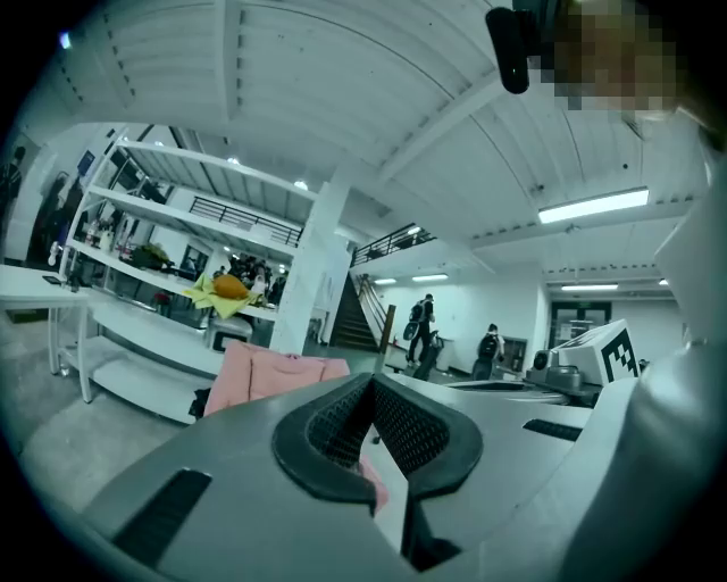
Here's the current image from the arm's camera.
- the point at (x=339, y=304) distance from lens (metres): 3.82
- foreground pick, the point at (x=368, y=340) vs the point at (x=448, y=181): point at (x=448, y=181)
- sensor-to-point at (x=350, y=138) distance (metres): 1.51
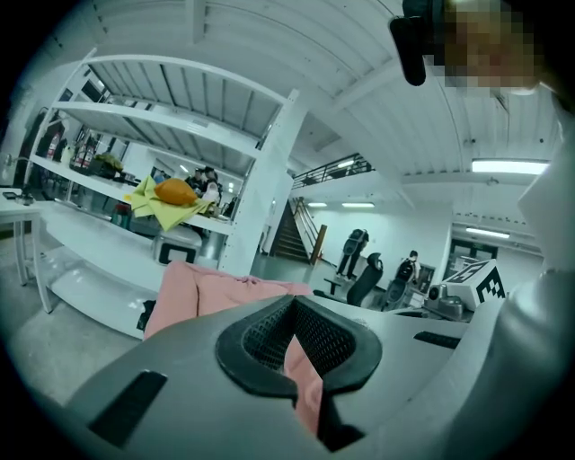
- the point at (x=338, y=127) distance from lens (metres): 1.57
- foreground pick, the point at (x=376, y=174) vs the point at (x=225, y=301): point at (x=225, y=301)
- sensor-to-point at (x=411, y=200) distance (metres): 2.68
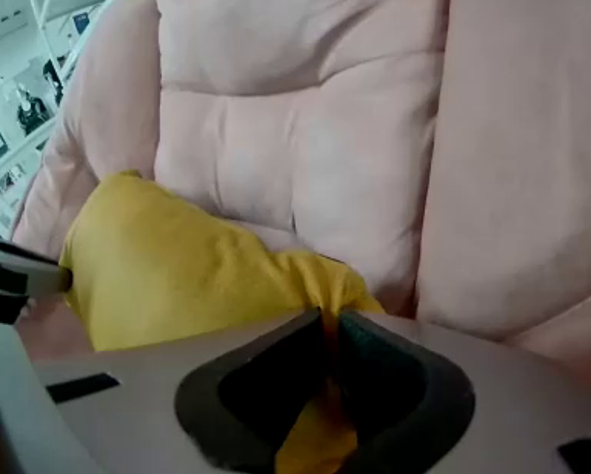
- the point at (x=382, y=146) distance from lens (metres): 0.14
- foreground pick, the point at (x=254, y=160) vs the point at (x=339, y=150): point at (x=339, y=150)
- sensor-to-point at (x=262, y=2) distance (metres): 0.14
